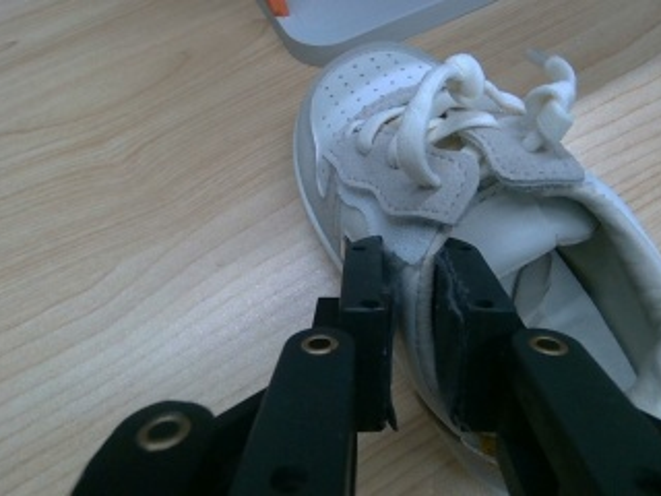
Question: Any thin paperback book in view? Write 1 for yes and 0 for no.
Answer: 0

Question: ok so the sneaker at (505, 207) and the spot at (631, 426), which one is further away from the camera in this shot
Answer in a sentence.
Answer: For the sneaker at (505, 207) versus the spot at (631, 426), the deeper object is the sneaker at (505, 207).

